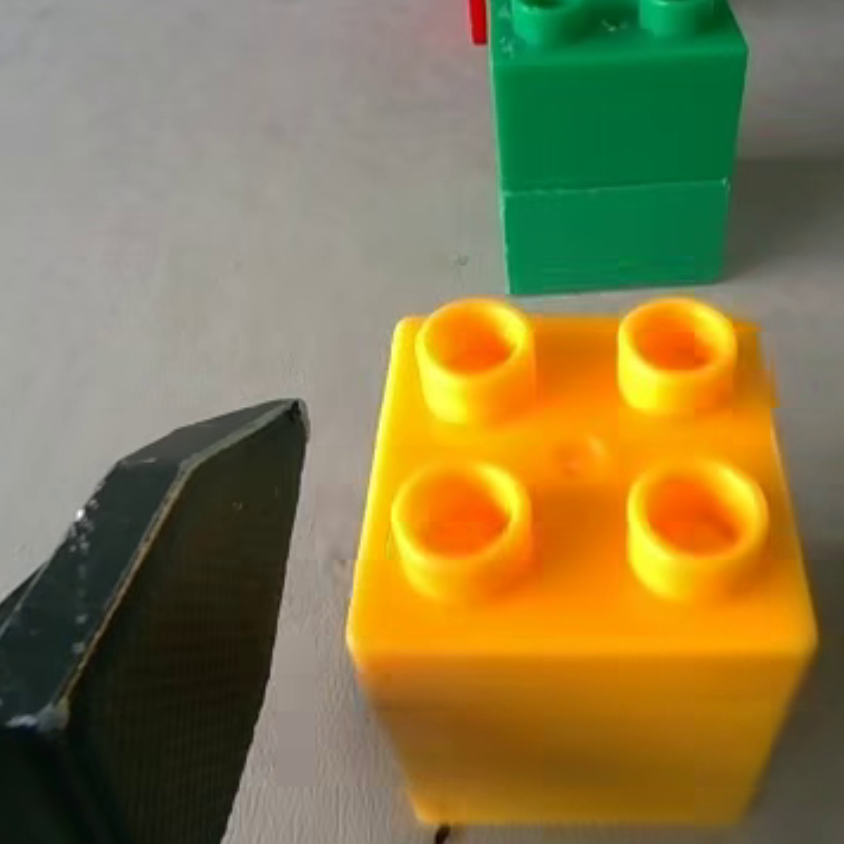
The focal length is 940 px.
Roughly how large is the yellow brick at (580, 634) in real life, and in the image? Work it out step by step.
Real size ≈ 4.9 cm
Edges: (580, 318), (580, 821)
Size in the image = 821 - 318 = 503 px
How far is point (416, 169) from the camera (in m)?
0.162
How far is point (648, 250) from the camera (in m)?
0.138
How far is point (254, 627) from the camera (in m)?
0.086
